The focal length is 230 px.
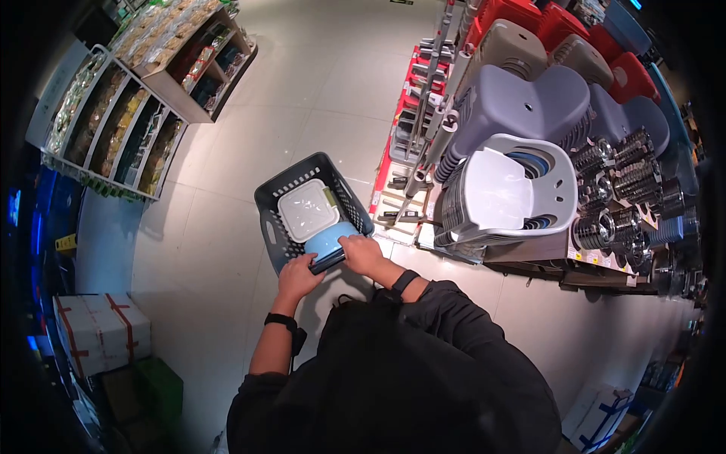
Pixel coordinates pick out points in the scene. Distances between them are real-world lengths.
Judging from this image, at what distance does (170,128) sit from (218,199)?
0.817 meters

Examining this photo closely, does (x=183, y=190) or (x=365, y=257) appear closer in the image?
(x=365, y=257)

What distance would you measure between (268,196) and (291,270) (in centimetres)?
60.1

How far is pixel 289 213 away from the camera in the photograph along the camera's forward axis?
1077 mm

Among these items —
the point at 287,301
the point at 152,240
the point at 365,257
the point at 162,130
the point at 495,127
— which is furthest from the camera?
the point at 152,240

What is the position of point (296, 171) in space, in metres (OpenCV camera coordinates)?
(-0.298, -0.236, 0.989)

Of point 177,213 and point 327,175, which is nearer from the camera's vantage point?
point 327,175

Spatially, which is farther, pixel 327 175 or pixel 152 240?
pixel 152 240

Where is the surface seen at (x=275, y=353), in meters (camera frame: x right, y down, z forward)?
(-0.165, 0.242, 0.361)

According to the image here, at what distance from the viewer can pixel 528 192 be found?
0.677 metres

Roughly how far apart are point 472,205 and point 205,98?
1924 mm

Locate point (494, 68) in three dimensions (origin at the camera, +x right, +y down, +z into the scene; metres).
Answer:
(0.559, -0.666, 0.709)

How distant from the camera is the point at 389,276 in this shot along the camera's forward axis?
464mm

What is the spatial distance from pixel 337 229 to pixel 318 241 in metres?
0.106

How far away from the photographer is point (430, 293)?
37.4 cm

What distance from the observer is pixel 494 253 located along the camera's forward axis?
3.770 ft

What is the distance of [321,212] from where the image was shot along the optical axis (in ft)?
3.490

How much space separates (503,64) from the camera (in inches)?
27.41

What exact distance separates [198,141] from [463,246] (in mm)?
2041

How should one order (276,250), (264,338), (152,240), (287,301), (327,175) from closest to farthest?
(264,338), (287,301), (276,250), (327,175), (152,240)

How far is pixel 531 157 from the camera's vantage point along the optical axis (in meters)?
0.653

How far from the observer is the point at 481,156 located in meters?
0.711

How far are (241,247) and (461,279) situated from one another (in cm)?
139.7
